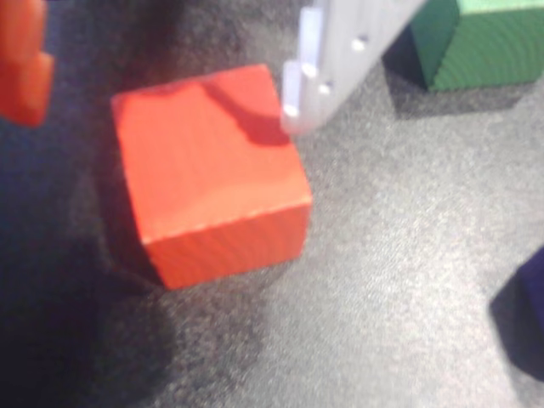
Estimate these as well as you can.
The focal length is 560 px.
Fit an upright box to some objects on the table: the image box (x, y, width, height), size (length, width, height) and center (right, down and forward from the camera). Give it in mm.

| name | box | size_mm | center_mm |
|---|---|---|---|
| red wooden cube | [112, 65, 200, 224] | [33, 31, 30] | [-12, -4, 118] |

